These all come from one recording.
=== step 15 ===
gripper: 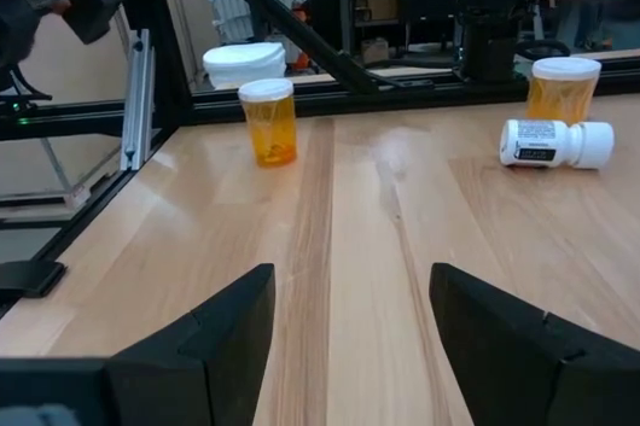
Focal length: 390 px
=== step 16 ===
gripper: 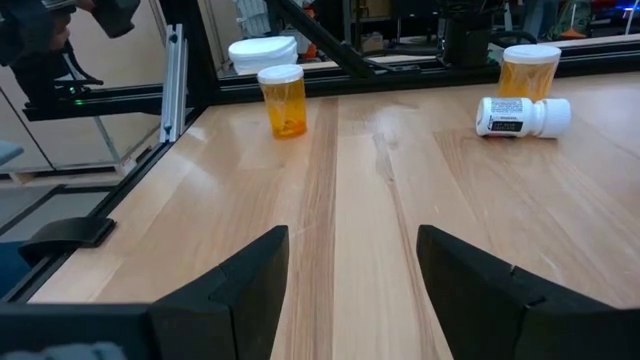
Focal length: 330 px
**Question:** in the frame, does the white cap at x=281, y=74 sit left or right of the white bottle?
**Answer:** left

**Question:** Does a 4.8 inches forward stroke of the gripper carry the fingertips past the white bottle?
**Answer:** No.

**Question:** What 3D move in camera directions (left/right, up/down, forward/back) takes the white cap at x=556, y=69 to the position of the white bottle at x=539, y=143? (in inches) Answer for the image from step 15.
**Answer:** left by 0.8, down by 2.3, back by 0.4

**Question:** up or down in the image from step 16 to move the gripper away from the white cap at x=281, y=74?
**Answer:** down

